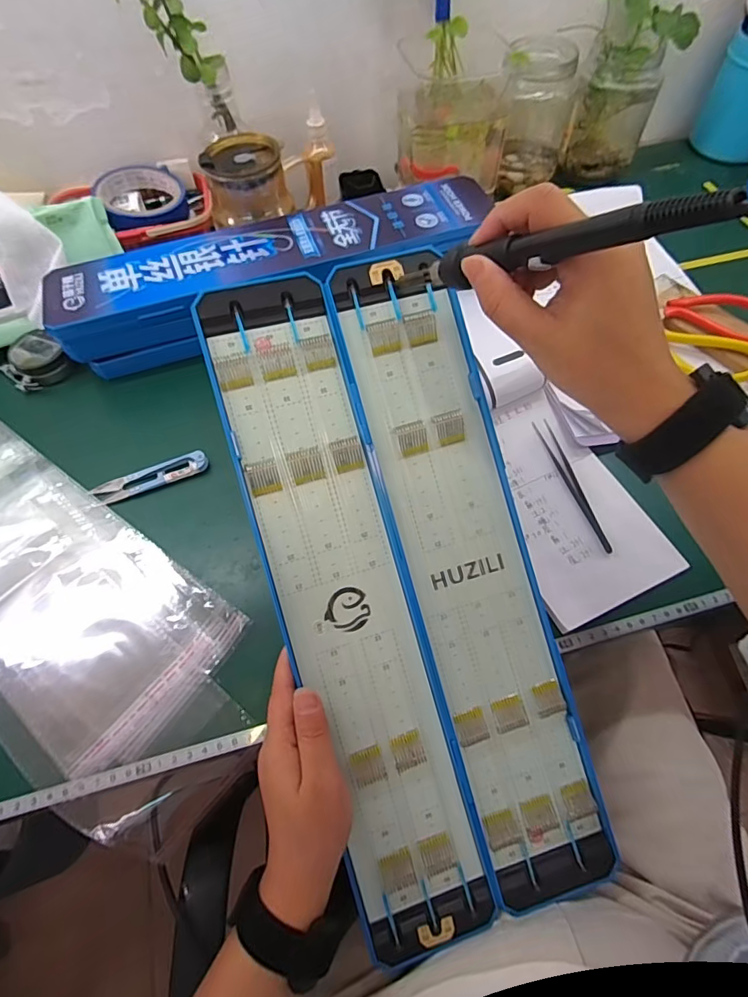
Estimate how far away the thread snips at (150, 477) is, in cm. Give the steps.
Edges: (96, 499), (208, 459)
Actual size across the line of sight ≈ 10.2 cm
Size in the image = √((208 − 96)² + (499 − 459)²) = 119 px
Focal length ≈ 490 px
Distance = focal length × actual size / size in the image = 490 × 10.2 / 119 = 42.0 cm
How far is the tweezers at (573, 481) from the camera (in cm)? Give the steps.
Edges: (537, 426), (606, 553)
Actual size across the line of sight ≈ 12.2 cm
Size in the image = √((606 − 537)² + (553 − 426)²) = 145 px
Distance = focal length × actual size / size in the image = 490 × 12.2 / 145 = 41.2 cm
